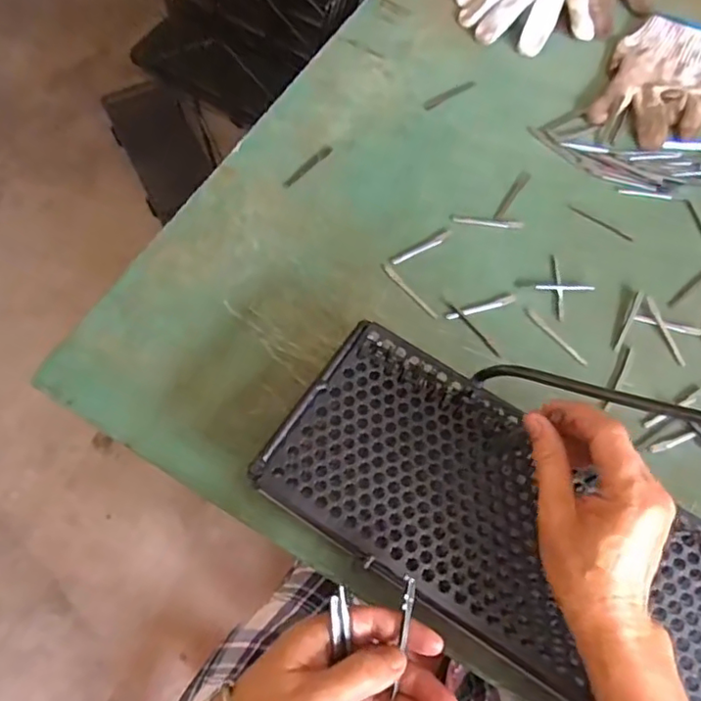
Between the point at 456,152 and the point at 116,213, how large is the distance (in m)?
1.092

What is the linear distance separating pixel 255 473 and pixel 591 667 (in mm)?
226

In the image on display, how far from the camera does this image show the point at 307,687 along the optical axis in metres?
0.293

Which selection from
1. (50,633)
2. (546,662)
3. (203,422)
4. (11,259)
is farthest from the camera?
(11,259)

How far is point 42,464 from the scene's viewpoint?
1.082m

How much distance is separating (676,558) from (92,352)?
469 millimetres

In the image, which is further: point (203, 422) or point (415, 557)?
point (203, 422)

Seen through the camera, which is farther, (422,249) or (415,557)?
(422,249)

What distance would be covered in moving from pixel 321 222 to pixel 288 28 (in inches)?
42.98

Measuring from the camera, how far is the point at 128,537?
1028 millimetres

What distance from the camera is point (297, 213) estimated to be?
1.836ft

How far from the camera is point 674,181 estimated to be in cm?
58.9

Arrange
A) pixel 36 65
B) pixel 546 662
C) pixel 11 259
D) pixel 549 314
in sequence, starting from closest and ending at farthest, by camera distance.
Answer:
pixel 546 662, pixel 549 314, pixel 11 259, pixel 36 65

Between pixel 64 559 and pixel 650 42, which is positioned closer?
pixel 650 42

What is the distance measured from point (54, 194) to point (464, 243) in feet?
3.856

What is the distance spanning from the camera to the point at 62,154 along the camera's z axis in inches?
54.36

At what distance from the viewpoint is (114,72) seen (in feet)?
4.619

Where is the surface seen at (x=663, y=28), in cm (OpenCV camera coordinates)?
(35.3, -36.3, 66.0)

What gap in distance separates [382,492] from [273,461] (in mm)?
76

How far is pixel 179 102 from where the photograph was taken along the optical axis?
132.0cm

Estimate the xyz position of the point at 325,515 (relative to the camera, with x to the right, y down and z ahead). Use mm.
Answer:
(-16, 109, 385)

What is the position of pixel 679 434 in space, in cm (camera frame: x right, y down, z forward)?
(27.4, 7.0, 48.6)

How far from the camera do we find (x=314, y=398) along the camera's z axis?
416mm
